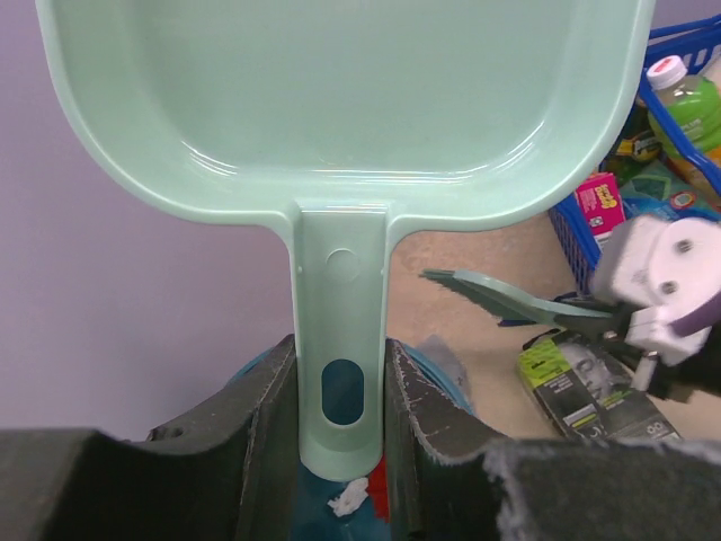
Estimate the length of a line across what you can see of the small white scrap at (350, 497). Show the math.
Actual size ≈ 5.3 cm
Edge pixels: (335, 512), (367, 483)
Size in the image = √((367 - 335)² + (512 - 483)²) = 43 px
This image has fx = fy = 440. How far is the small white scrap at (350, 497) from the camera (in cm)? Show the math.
Depth = focal length × actual size / size in the image = 440 × 5.3 / 43 = 54.2 cm
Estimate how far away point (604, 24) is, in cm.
10.5
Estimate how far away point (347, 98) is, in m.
0.128
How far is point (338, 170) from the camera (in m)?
0.137
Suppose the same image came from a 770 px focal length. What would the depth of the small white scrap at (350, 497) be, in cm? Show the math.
Depth = focal length × actual size / size in the image = 770 × 5.3 / 43 = 94.9 cm
